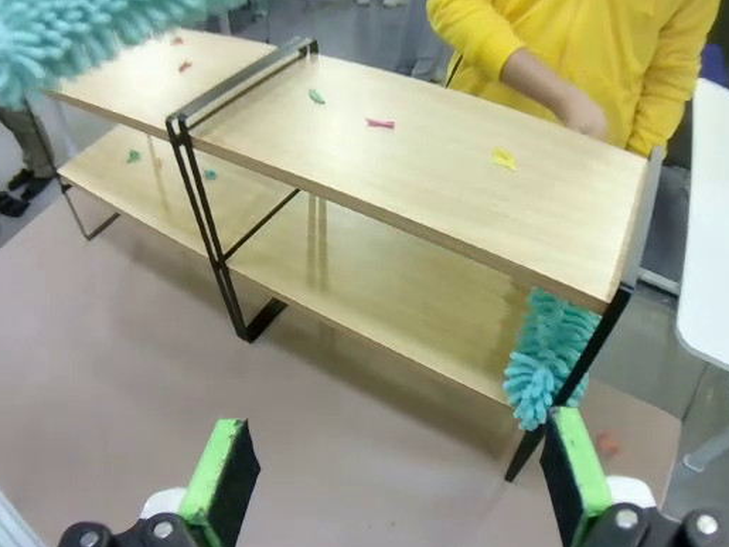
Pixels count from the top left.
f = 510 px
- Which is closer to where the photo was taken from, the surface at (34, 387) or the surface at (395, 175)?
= surface at (395, 175)
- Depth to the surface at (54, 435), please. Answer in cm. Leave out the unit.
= 60.4
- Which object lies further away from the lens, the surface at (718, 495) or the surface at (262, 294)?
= surface at (718, 495)
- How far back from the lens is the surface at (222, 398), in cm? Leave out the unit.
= 65.1
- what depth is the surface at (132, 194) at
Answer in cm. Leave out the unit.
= 68.8
